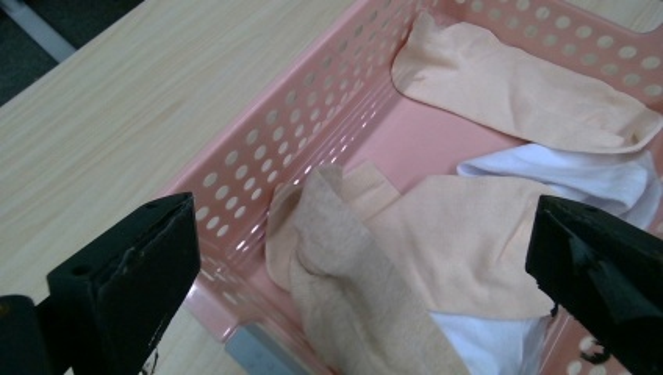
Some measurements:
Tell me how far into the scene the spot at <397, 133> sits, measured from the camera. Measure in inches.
9.8 inches
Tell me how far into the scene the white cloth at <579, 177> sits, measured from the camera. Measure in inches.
7.8 inches
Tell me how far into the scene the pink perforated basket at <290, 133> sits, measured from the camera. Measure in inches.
8.0 inches
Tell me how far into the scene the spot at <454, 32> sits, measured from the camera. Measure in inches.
10.4 inches
